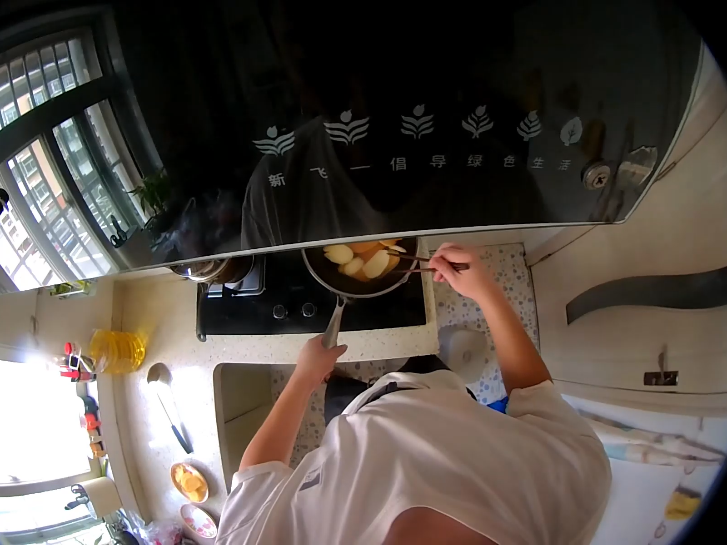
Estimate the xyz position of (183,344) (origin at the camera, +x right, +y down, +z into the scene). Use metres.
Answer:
(-0.641, 0.266, 0.835)

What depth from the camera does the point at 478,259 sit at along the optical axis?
0.464 metres

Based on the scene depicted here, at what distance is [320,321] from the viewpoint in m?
0.906

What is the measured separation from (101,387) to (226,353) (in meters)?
0.656

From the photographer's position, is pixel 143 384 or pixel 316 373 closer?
pixel 316 373

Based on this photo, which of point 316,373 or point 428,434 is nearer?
point 428,434

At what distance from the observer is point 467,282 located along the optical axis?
47.0cm

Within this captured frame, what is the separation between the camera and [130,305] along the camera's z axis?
87.3cm

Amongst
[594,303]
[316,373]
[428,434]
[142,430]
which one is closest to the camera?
[428,434]

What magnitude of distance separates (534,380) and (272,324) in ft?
2.875

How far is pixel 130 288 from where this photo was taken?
87.5 cm

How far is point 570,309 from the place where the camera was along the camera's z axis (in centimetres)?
116.7

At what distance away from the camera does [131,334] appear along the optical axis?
2.751ft

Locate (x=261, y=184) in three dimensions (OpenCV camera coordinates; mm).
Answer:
(-147, -129, 376)

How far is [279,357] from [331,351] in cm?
31.8

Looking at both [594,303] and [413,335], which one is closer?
[413,335]

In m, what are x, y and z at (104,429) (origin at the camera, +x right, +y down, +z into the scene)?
(-1.037, 0.668, 0.631)

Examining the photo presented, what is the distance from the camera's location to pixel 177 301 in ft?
2.802

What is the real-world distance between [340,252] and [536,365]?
0.530 metres

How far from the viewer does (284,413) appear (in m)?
0.465

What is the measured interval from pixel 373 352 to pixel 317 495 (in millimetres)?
569

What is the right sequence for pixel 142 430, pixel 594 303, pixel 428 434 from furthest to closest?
pixel 594 303, pixel 142 430, pixel 428 434

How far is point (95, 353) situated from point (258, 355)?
2.197 ft
